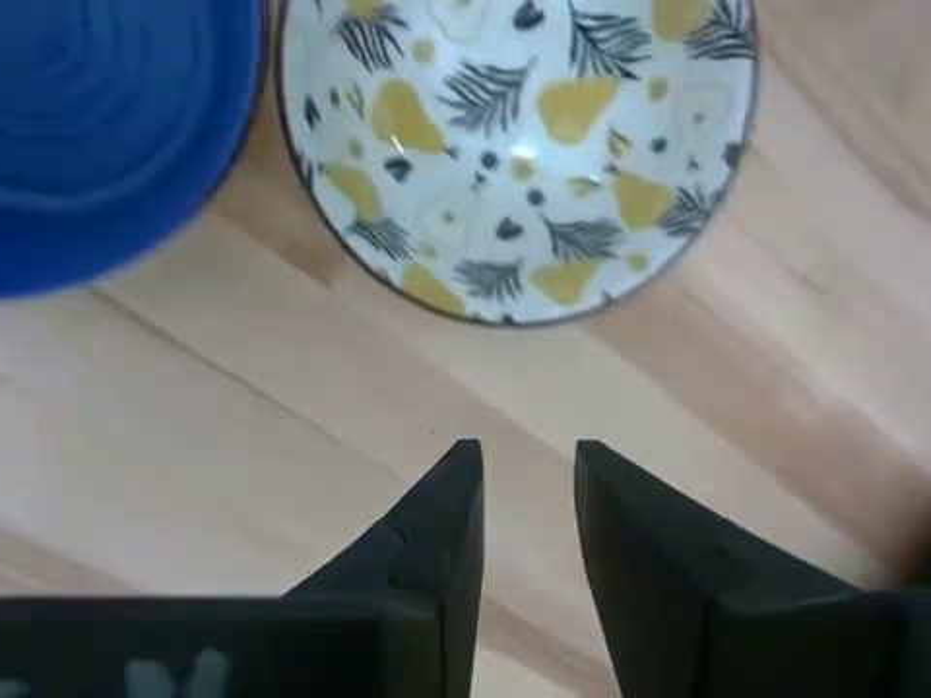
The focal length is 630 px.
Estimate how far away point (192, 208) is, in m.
0.13
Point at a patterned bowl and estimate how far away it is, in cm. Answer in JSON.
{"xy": [518, 128], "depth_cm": 19.9}
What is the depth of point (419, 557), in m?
0.07
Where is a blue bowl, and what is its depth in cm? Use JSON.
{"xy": [49, 113], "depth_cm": 16.0}
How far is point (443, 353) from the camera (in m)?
0.22
